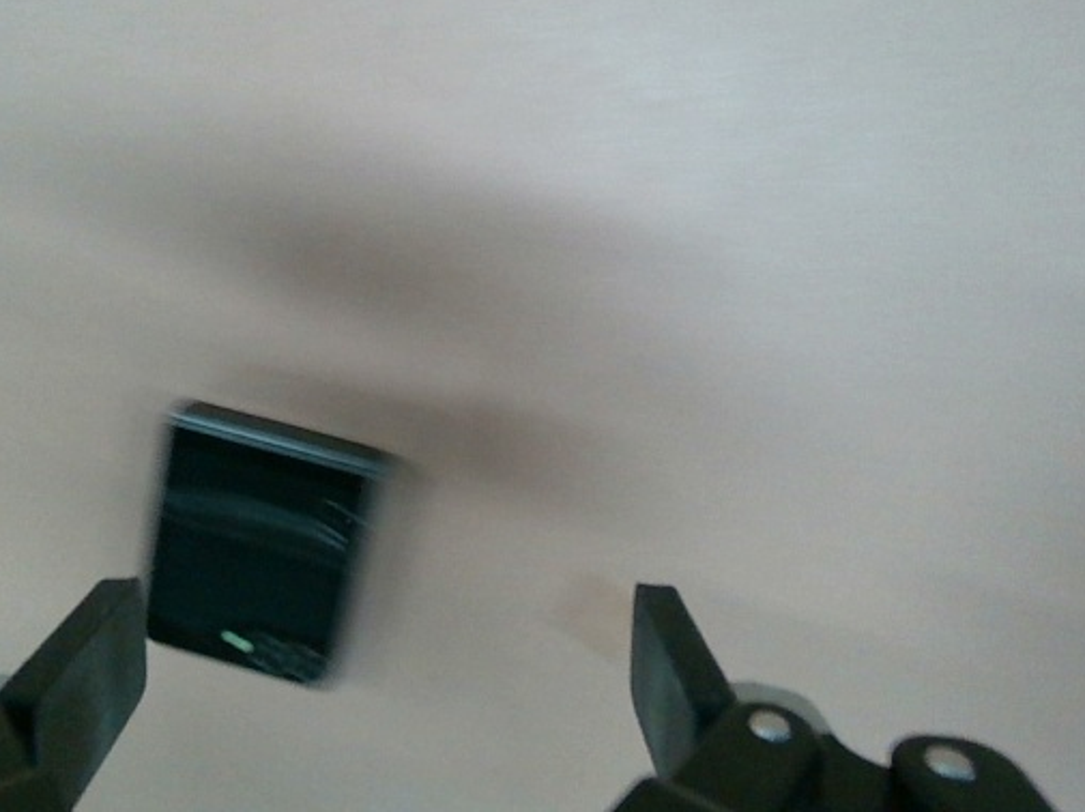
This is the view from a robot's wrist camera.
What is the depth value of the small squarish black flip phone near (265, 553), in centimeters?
Roughly 27.1 centimeters.

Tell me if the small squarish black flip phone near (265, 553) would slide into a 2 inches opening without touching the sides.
Nope.

